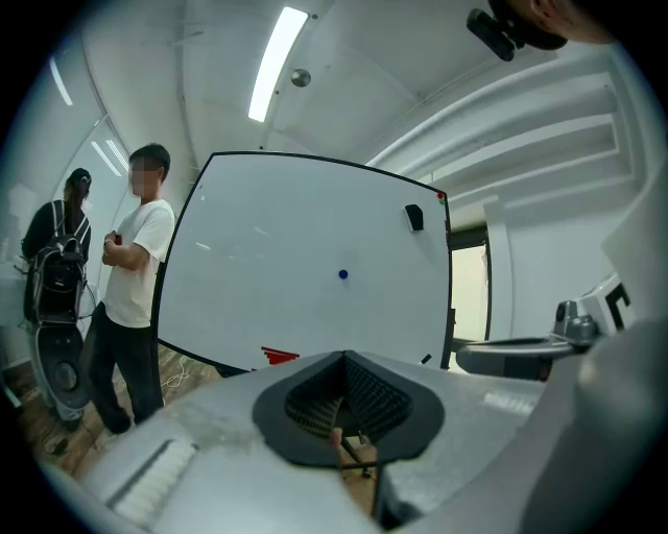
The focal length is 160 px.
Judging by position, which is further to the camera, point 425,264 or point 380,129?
point 380,129

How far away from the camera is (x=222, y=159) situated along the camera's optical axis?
0.56 metres

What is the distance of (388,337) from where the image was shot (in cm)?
52.4

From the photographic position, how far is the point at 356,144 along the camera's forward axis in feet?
5.77

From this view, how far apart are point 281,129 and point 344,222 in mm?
2229

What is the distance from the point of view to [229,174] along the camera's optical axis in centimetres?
55.2

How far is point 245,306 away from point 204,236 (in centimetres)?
32.6

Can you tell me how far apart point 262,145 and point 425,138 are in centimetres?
244.9

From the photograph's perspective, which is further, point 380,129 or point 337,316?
point 380,129

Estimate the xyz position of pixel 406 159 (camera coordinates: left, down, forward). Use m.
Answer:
(-0.430, -0.677, 0.808)

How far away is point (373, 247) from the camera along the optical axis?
572mm

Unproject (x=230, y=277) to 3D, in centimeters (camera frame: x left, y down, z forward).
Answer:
(37.1, 3.2, 48.9)

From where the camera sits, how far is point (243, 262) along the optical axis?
50.4cm

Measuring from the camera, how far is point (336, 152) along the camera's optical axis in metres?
1.95

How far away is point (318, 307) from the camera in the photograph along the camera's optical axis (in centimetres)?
51.2

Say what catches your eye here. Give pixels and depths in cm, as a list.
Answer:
- magnet [341, 274]: 54.0 cm

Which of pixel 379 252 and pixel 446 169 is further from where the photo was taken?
pixel 446 169

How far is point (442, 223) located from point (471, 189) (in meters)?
0.49
